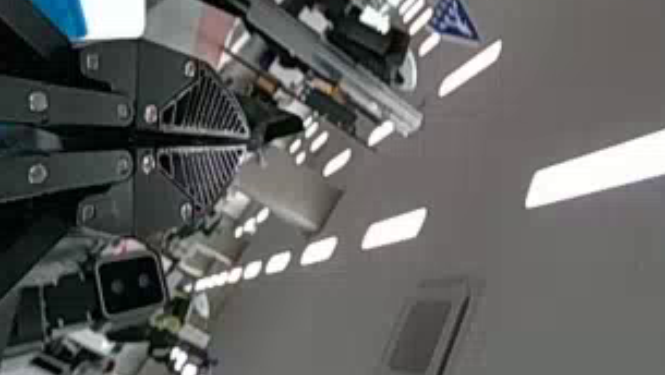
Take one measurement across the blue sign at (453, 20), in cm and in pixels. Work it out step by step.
Actual size ~ 45.0 cm
Edges: (437, 7), (479, 42)
Size in the image = sqrt((479 - 437)**2 + (42 - 7)**2) = 55 px
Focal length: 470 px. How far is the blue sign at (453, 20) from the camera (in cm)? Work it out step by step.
Distance = focal length * actual size / size in the image = 470 * 45.0 / 55 = 384.5 cm
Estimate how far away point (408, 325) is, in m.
3.479
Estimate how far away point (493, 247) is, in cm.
318.2
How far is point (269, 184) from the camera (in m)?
6.837
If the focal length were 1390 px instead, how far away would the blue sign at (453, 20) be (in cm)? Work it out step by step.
Distance = focal length * actual size / size in the image = 1390 * 45.0 / 55 = 1137.3 cm
